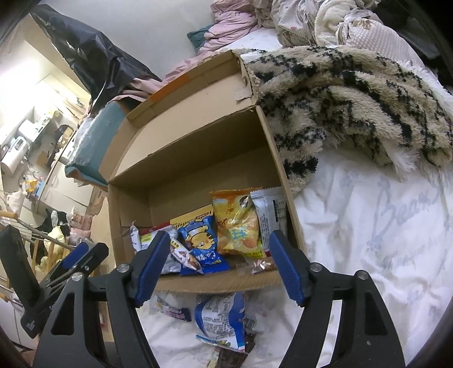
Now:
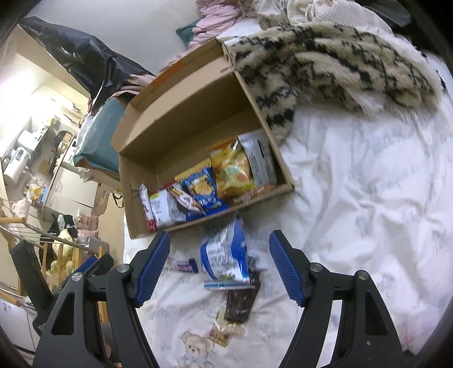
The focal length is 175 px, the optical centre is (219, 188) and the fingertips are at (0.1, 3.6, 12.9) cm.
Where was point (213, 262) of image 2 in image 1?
[208, 328]
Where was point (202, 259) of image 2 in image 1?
[196, 318]
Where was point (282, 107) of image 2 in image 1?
[305, 154]
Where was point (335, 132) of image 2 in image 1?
[361, 192]
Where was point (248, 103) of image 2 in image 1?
[268, 149]
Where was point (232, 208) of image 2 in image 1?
[234, 279]
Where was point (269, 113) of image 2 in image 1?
[288, 158]
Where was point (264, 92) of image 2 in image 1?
[286, 130]
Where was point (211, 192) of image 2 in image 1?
[211, 246]
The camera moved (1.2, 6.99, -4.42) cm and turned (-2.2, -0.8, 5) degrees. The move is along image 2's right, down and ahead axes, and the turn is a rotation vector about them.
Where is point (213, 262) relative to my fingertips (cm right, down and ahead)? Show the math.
Match in image 1: (208, 328)
Lens distortion: too large to triangulate
Estimated depth ≈ 21.7 cm
Right of the camera ≈ -0.8 cm
Down from the camera ≈ 9.9 cm
From the fingertips = (right, down, depth) - fingertips = (-0.8, 9.9, 21.7) - (0.1, 3.6, 12.9) = (-0.9, 6.3, 8.8) cm
Between the fingers? no
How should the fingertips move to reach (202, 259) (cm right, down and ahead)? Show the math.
Match in image 1: (196, 318)
Lens distortion: too large to triangulate
Estimated depth ≈ 23.5 cm
Right of the camera ≈ -2.4 cm
Down from the camera ≈ 10.2 cm
From the fingertips = (right, down, depth) - fingertips = (-2.4, 10.2, 23.5) - (0.1, 3.6, 12.9) = (-2.5, 6.6, 10.6) cm
Between the fingers? no
